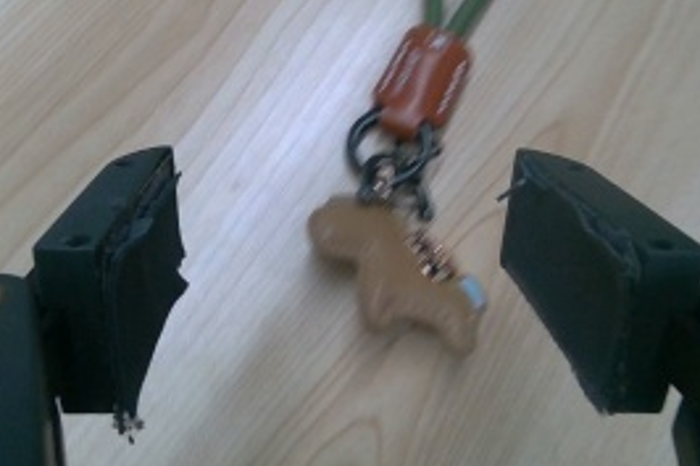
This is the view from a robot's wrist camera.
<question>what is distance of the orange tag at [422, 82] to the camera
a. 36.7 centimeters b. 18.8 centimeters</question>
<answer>b</answer>
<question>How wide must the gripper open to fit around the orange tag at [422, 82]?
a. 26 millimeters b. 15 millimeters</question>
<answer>a</answer>
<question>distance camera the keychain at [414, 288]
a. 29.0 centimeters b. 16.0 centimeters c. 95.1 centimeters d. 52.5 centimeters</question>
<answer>b</answer>
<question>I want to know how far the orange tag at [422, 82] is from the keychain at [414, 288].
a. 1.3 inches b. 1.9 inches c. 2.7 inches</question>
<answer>c</answer>
